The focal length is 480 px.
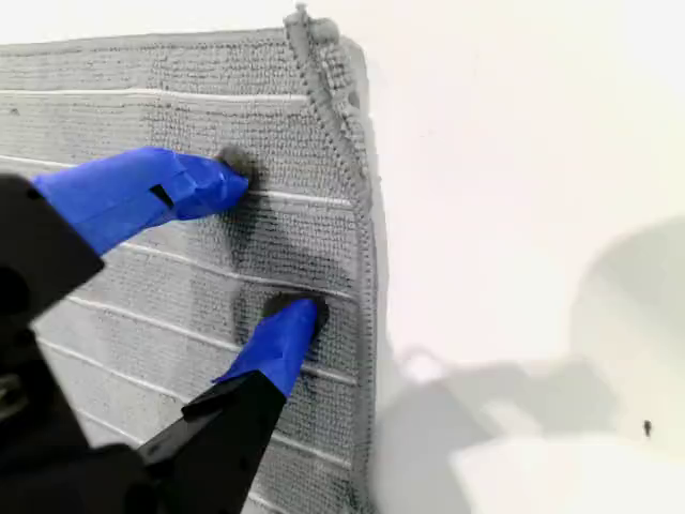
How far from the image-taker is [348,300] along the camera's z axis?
0.13 metres

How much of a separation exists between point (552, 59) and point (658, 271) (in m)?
0.05

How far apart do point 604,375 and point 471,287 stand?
1.32 inches

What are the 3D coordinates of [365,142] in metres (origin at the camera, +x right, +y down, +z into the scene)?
(0.005, -0.028, 0.120)

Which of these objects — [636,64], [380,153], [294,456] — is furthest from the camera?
[294,456]

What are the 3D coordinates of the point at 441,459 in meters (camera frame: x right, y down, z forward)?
(0.025, 0.054, 0.129)

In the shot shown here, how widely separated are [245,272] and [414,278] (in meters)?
0.06

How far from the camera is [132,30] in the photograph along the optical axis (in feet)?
0.51

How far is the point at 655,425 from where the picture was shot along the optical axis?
0.337 ft

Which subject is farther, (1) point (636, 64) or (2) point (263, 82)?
(2) point (263, 82)

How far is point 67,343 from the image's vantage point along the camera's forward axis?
0.660 ft

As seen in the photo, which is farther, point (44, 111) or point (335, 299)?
point (44, 111)

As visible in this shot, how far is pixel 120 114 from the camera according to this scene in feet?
0.53

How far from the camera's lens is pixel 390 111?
115mm

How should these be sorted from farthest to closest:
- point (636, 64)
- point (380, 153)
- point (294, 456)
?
point (294, 456), point (380, 153), point (636, 64)

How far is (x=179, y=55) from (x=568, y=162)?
0.374 feet

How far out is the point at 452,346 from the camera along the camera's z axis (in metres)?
0.12

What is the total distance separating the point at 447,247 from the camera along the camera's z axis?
0.12 m

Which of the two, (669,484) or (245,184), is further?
(245,184)

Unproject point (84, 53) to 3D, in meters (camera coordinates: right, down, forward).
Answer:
(-0.090, -0.069, 0.166)

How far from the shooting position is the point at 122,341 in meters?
0.18

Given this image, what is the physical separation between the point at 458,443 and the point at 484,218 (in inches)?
2.34

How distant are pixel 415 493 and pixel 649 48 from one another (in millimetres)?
119
